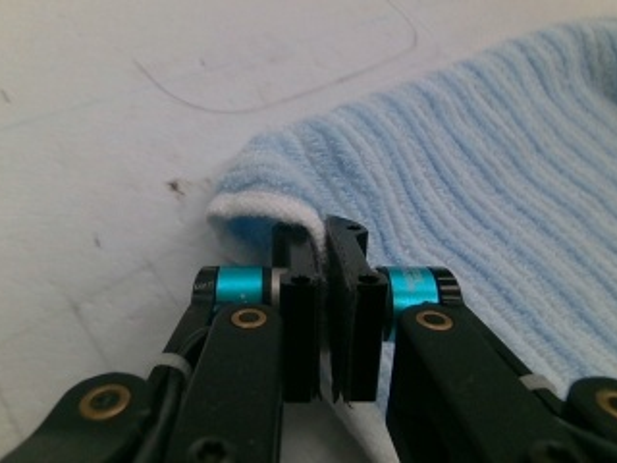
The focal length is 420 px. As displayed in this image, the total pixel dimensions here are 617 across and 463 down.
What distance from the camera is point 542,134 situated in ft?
0.640

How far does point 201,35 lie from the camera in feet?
0.523

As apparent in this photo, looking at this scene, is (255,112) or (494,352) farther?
(255,112)

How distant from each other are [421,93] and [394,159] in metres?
0.043

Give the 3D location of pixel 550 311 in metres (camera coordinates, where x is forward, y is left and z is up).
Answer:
(0.142, -0.078, -0.026)

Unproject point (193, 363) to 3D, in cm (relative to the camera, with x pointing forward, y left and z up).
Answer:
(7.0, 2.0, -2.3)

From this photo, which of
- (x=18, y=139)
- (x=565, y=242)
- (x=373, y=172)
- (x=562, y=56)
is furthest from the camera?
(x=562, y=56)

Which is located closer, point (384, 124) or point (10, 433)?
point (10, 433)

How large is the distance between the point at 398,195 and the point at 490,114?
0.077m

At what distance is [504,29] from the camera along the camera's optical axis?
252mm

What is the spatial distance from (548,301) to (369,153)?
7.7cm

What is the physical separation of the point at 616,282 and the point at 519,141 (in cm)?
6.6

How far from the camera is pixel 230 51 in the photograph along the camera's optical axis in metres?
0.160

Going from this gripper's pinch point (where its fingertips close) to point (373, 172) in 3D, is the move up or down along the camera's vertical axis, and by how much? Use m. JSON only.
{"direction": "up", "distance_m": 0.027}

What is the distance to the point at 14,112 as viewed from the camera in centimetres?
11.4

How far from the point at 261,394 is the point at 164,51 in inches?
5.33

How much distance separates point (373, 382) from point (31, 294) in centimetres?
7.8

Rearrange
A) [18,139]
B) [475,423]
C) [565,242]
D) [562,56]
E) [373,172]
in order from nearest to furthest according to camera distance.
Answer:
1. [475,423]
2. [18,139]
3. [373,172]
4. [565,242]
5. [562,56]

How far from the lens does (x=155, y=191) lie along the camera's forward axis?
0.380 ft

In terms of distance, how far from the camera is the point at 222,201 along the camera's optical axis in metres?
0.099

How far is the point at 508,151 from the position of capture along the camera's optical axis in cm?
18.1

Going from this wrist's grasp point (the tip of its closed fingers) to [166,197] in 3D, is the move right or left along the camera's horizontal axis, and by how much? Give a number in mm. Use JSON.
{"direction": "left", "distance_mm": 40}

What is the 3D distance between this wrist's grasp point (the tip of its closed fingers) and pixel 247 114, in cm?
6.1

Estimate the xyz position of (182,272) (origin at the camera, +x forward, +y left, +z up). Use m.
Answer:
(0.106, 0.033, -0.011)

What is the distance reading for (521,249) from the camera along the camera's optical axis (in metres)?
0.153

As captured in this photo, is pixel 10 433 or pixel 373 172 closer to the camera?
pixel 10 433

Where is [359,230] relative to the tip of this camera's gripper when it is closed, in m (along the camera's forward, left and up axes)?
(-0.017, -0.011, 0.008)
